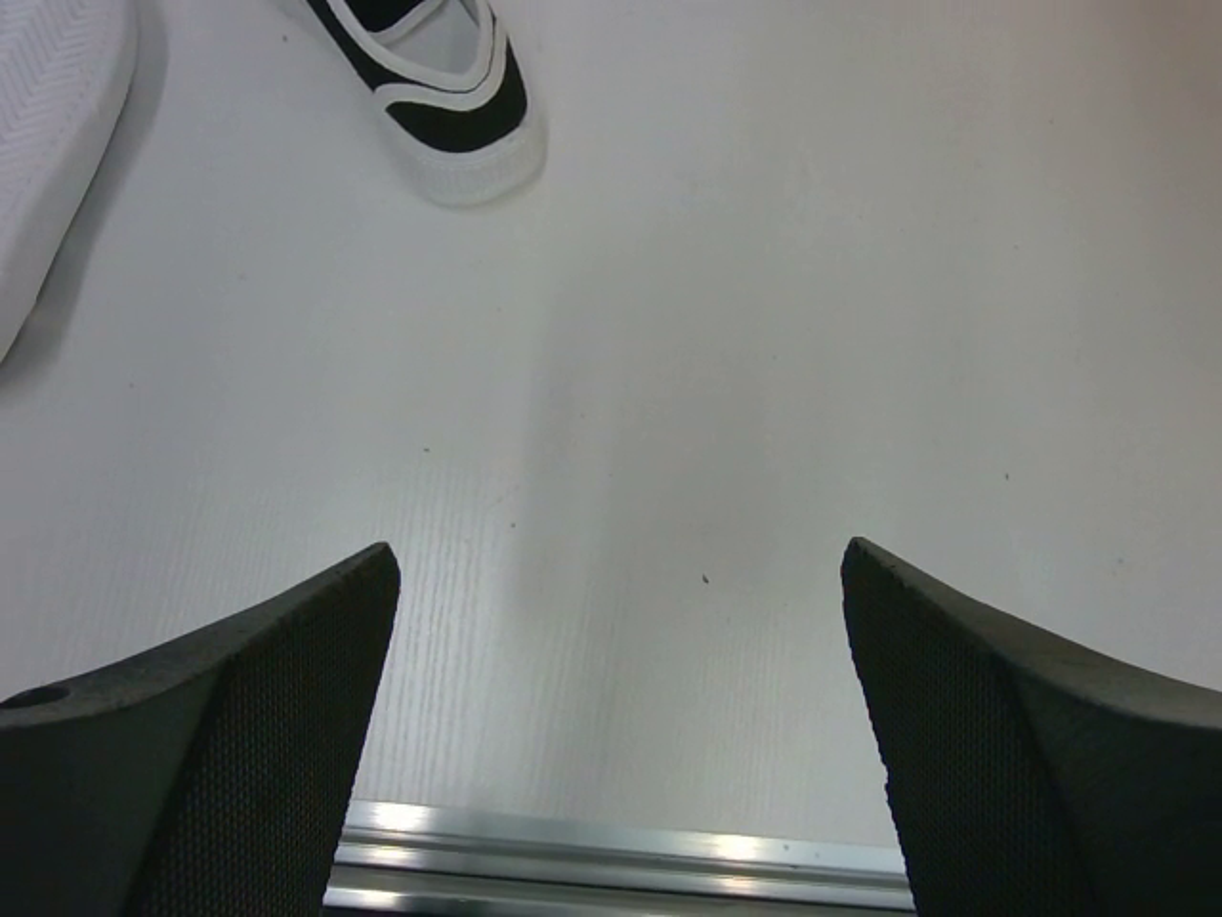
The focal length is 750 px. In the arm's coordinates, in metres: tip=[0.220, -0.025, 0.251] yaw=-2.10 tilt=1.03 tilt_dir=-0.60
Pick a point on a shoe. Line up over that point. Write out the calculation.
Shoe: at (65, 48)
Spot straight below the gripper: (562, 564)
Gap right in the image ≈ -0.236 m
Gap up in the image ≈ 0.240 m
Image right, in the arm's axes = (cos(yaw), sin(yaw)) = (cos(-2.10), sin(-2.10)) = (-0.505, -0.863)
Image up, in the arm's axes = (-sin(yaw), cos(yaw)) = (0.863, -0.505)
Move = gap right × image right + gap up × image up = -0.236 × (-0.505, -0.863) + 0.240 × (0.863, -0.505) = (0.326, 0.082) m
New position = tip + move = (0.220, -0.025) + (0.326, 0.082) = (0.546, 0.057) m
Distance to move = √(0.326² + 0.082²) = 0.336 m
Lined up before the move (within 0.02 m)? 0.336 ≥ 0.02, so no
